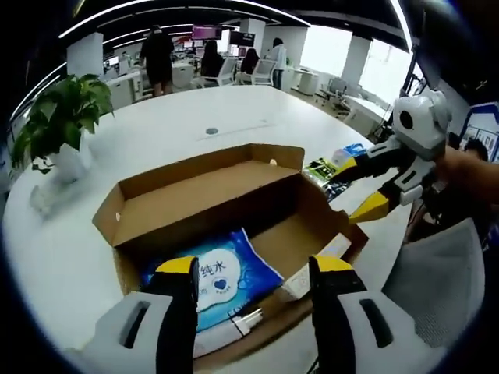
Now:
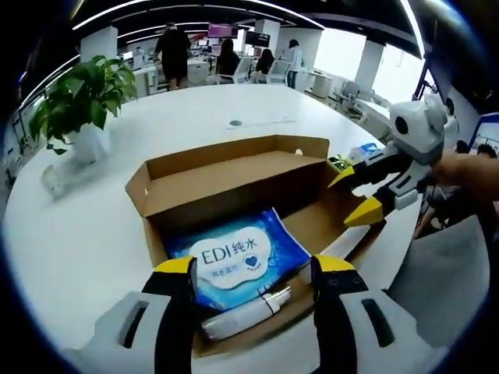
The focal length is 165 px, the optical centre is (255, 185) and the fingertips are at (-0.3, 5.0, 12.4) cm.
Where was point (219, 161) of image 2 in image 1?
[191, 176]
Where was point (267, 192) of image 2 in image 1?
[238, 210]
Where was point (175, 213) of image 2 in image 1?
[145, 238]
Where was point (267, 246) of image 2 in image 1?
[236, 268]
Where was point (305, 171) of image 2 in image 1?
[277, 185]
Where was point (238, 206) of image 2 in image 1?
[207, 226]
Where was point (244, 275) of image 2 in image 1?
[213, 298]
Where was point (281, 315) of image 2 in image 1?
[252, 337]
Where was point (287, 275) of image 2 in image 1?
[256, 298]
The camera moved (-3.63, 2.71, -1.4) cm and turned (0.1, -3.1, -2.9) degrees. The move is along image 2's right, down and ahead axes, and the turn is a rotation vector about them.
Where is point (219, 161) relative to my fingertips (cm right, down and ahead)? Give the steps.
In image 1: (191, 176)
Lens distortion: too large to triangulate
Estimated depth: about 33.4 cm
Right of the camera = (x - centre x) * depth / focal length = (219 - 255) * 33.4 / 165 = -7.3 cm
Down from the camera = (y - centre y) * depth / focal length = (161 - 185) * 33.4 / 165 = -4.9 cm
Offset = (right, down, depth) - fingertips = (-7.3, -4.9, 33.4) - (-0.3, 5.0, 12.4) = (-7.0, -9.9, 21.0) cm
Between the fingers? no
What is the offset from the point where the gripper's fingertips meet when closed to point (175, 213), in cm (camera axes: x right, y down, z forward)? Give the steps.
In image 1: (145, 238)
Lens distortion: too large to triangulate
Estimated depth: about 17.0 cm
Right of the camera: about -9.1 cm
Down from the camera: about 3.1 cm
Offset = (right, down, depth) - fingertips = (-9.1, 3.1, 17.0) - (-0.3, 5.0, 12.4) = (-8.8, -1.9, 4.6) cm
Between the fingers? no
